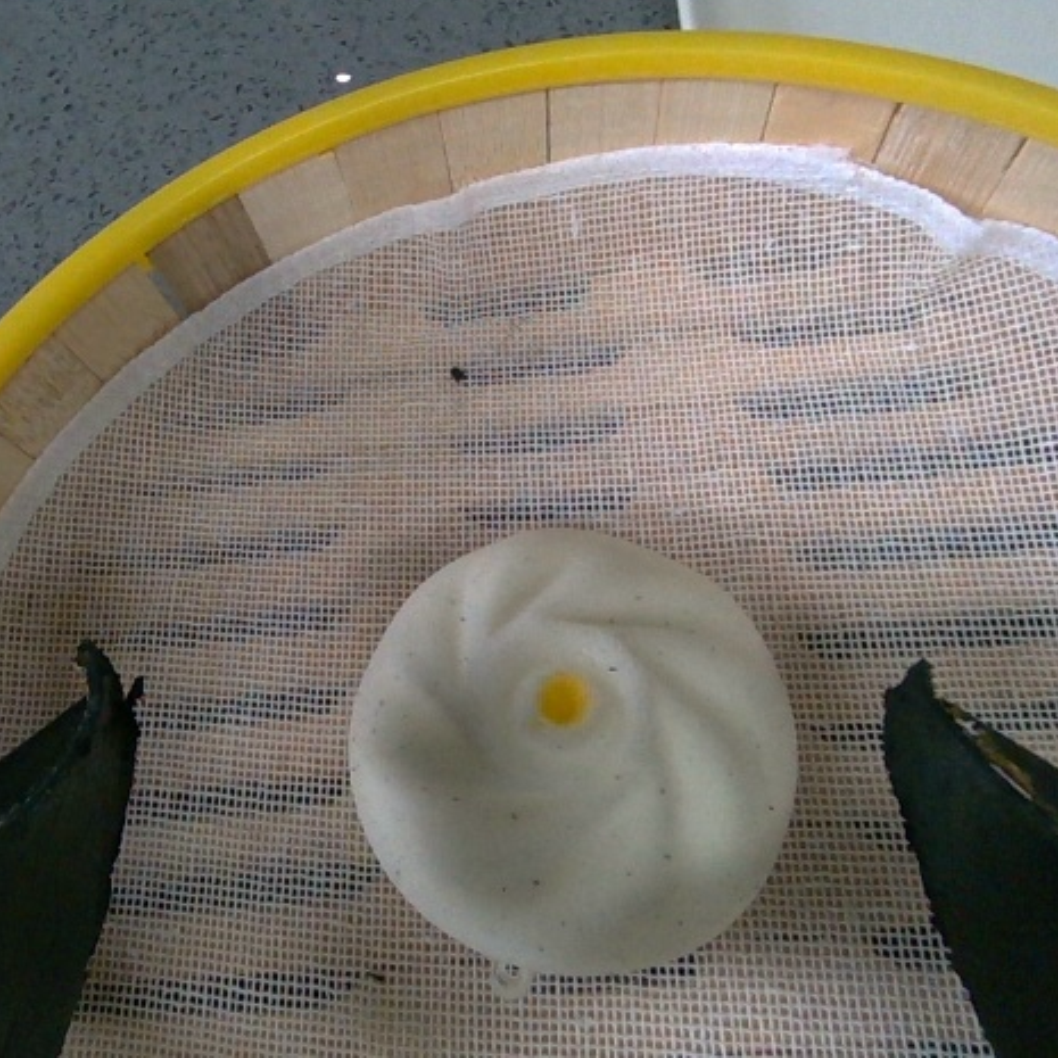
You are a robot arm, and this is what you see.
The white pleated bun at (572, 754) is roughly 5.5 centimetres across.
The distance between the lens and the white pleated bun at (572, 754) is 10.2 centimetres.
